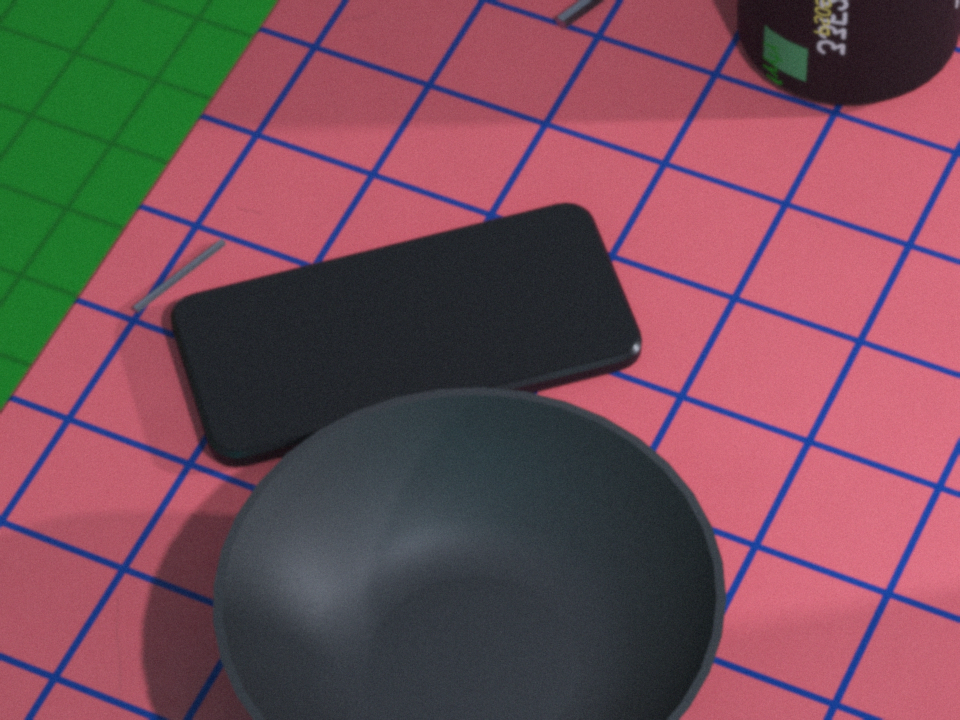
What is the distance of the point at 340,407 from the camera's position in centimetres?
122.2

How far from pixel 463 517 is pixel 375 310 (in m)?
0.093

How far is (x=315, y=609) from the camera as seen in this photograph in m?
1.169

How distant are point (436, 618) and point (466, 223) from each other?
166 mm

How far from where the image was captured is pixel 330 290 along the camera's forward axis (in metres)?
1.252

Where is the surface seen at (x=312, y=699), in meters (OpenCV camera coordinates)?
(-0.052, 0.105, 1.148)

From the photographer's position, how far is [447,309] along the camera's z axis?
1.246m

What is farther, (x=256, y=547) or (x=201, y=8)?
(x=201, y=8)

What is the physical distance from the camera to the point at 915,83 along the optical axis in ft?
4.263

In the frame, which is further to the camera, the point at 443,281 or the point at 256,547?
the point at 443,281

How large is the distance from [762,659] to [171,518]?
19.8 centimetres

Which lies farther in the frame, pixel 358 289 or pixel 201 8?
pixel 201 8

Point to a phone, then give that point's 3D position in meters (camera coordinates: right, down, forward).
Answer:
(403, 328), at (-0.026, -0.011, 1.241)

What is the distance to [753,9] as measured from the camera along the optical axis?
1.292m

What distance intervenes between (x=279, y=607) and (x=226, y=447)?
0.076 m

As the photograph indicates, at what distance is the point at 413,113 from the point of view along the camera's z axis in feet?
4.300

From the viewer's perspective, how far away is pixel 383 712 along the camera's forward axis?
3.786ft

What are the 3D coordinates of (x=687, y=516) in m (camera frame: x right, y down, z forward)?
(0.064, 0.049, 1.151)
